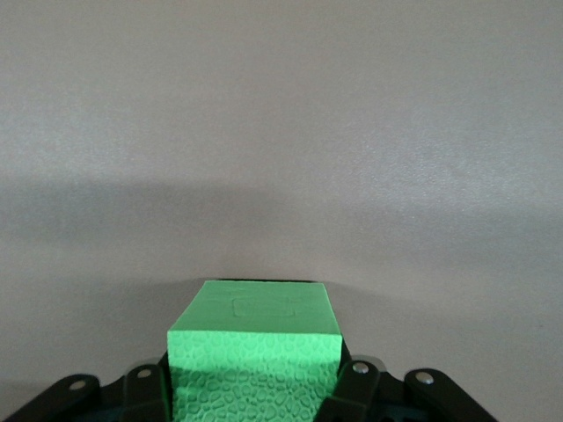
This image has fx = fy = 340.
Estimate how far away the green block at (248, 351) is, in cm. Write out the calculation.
True size ≈ 5.8 cm
Edge pixels: (168, 351), (340, 351)
Apparent size = 340 - 168 = 172 px
Distance from the camera = focal length * true size / apparent size = 340 * 5.8 / 172 = 11.5 cm
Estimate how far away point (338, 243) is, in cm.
18.1
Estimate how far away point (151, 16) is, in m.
0.172
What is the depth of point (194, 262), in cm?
18.0
